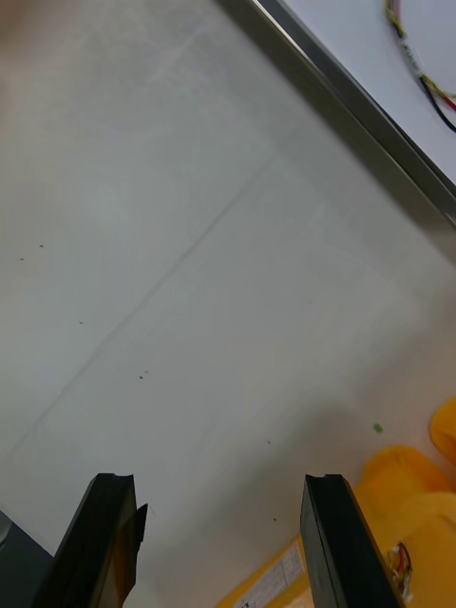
Question: Does pixel 126,104 fall at a range of less than 47 centimeters from the camera?
Answer: yes

Question: Give the 3D distance separating pixel 177,185 and pixel 126,104. Roughly is fine.
Answer: 7 centimeters

Question: Now find how far pixel 155,569 is from pixel 247,442. Roughly is fine.
Answer: 15 centimeters

Question: Pixel 177,185 or pixel 155,569: which one is farther away from the camera?
Answer: pixel 155,569

